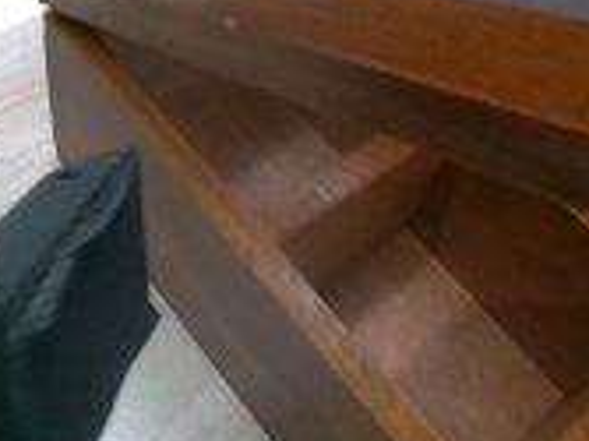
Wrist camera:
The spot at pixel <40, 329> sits 70 mm from the camera.
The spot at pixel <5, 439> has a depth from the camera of 70 mm.
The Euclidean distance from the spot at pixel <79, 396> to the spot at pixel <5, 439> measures 10 mm.
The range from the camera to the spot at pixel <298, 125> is 184 mm.
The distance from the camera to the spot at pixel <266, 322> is 120 mm.
